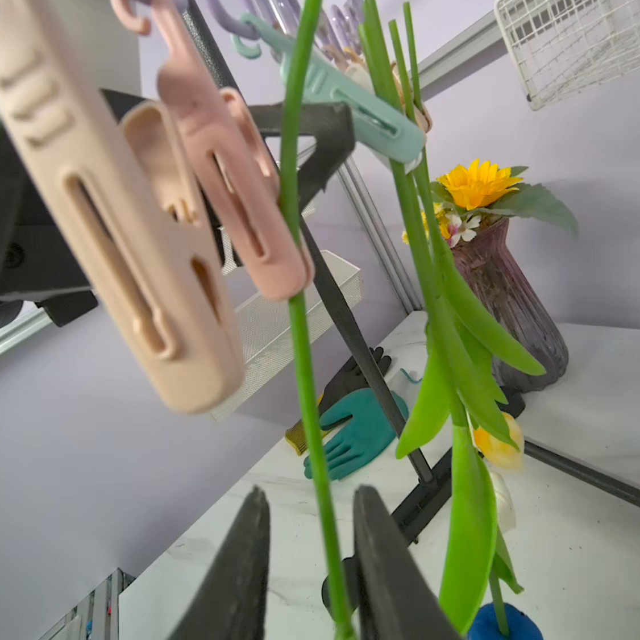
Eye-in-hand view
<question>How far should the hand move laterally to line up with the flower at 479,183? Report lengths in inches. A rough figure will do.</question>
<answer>7 in to the right</answer>
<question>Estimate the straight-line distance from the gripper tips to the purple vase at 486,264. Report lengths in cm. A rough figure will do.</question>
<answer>about 42 cm</answer>
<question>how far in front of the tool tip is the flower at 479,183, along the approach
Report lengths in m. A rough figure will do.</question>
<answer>about 0.33 m</answer>
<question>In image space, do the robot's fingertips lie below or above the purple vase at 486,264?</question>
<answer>below</answer>
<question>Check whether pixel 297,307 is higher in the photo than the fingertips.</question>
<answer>yes</answer>
